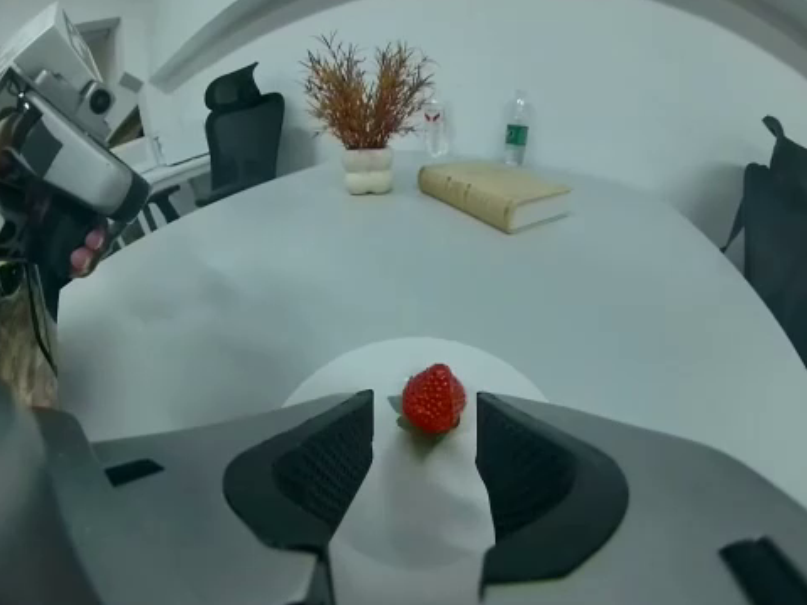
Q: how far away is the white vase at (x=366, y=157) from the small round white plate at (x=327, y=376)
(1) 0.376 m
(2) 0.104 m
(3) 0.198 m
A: 1
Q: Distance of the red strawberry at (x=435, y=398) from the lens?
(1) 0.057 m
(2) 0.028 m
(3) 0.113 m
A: 3
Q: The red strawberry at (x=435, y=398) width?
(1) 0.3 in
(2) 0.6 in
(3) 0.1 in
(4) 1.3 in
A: 4
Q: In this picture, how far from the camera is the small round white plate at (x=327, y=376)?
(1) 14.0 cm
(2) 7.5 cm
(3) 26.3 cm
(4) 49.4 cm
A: 1
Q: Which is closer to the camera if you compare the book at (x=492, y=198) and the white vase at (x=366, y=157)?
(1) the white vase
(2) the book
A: 2
